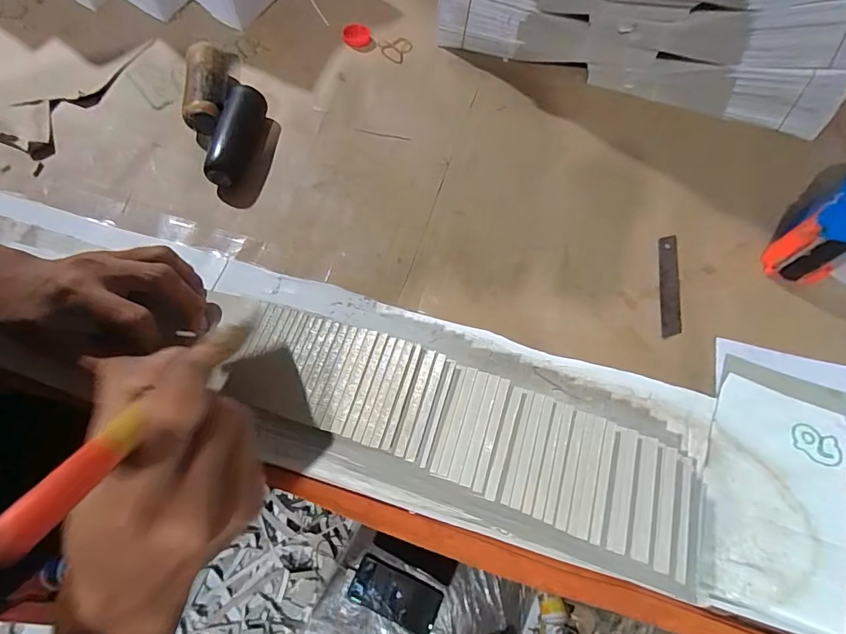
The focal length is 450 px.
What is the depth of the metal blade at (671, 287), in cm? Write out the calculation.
Edge pixels: (667, 236), (671, 337)
True span: about 8.7 cm
Apparent span = sqrt((671 - 667)^2 + (337 - 236)^2) = 101 px
Depth = focal length * true span / apparent span = 450 * 8.7 / 101 = 38.8 cm
